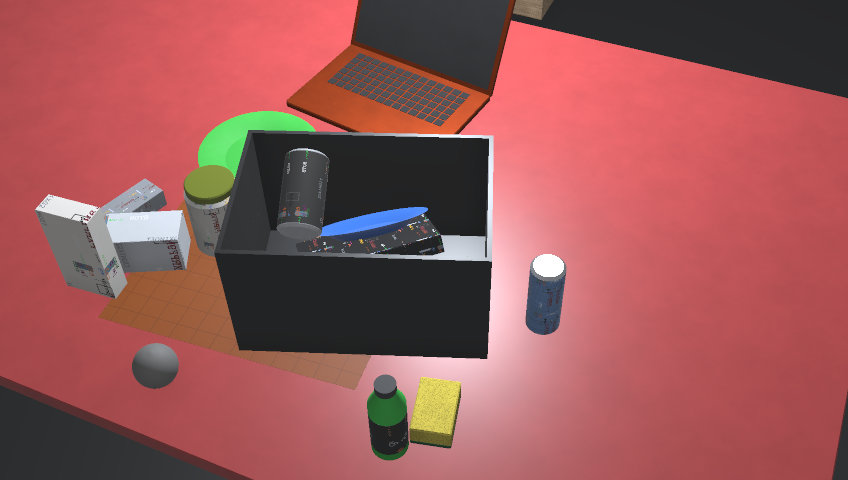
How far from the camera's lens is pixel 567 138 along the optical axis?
1.83 metres

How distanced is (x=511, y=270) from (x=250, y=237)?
1.391ft

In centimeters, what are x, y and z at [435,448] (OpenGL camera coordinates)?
(1.6, -29.3, -137.7)

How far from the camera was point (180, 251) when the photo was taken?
1585 mm

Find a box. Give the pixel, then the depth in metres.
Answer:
(150,240), 1.565 metres

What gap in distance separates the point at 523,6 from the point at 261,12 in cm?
158.0

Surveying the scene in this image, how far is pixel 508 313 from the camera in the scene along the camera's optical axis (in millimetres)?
1542

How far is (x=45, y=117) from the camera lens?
189.9 centimetres

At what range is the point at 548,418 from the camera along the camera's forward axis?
1.41 meters

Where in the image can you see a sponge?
(435, 412)

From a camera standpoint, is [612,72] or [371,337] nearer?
[371,337]

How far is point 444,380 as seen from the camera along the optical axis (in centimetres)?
141.3

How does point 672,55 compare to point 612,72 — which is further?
point 672,55

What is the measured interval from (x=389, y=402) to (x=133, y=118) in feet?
3.00

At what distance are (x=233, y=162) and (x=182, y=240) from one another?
0.794ft

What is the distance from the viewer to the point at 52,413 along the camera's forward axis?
2.40m

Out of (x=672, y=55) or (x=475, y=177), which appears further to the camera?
(x=672, y=55)

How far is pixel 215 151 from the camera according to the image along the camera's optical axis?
5.920 ft

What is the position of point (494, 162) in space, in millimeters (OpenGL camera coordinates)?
(128, 141, -1785)
